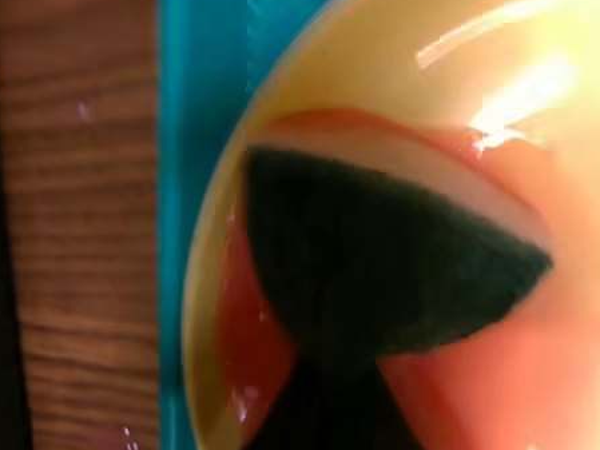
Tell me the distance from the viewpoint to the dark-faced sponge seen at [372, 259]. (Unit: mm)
76 millimeters.
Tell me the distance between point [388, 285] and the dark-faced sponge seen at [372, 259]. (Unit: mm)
5 millimeters.
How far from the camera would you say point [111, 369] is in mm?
124 millimeters.
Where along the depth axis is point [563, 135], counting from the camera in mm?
87 millimeters.
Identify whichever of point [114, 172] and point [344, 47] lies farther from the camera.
Point [114, 172].
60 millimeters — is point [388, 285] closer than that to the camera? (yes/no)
No.
